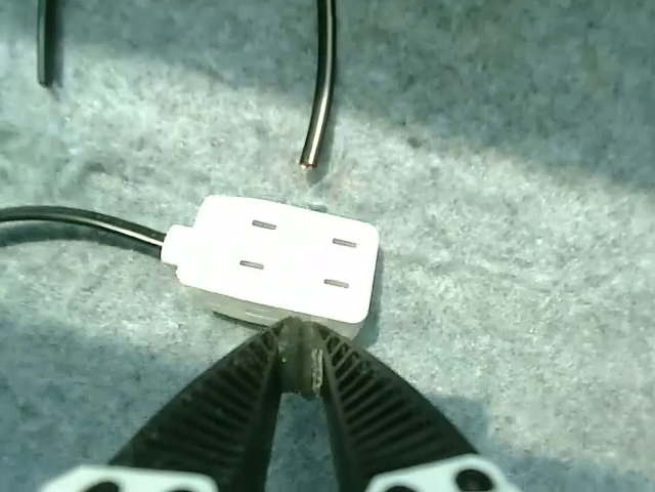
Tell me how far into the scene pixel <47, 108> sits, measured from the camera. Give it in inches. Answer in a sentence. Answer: Pixel <47, 108> has a depth from the camera of 5.3 in.
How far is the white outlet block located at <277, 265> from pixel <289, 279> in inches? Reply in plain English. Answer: Straight-line distance, the white outlet block located at <277, 265> to pixel <289, 279>: 0.2 in.
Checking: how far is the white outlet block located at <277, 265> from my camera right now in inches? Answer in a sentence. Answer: Judging by eye, the white outlet block located at <277, 265> is 5.0 in from the camera.
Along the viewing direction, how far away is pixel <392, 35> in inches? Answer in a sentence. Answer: From the viewpoint of this photo, pixel <392, 35> is 5.3 in away.
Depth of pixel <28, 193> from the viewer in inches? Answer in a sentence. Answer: Along the camera's viewing axis, pixel <28, 193> is 5.4 in out.
